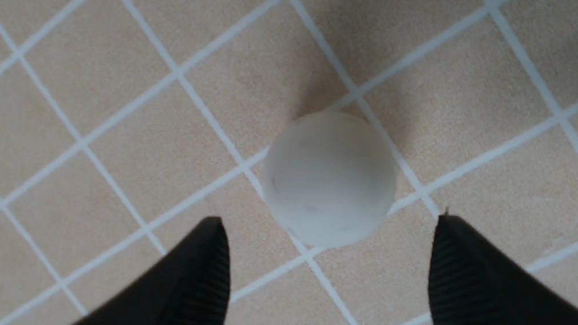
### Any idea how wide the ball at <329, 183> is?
3.7 centimeters

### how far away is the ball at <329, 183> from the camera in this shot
13.5 centimeters

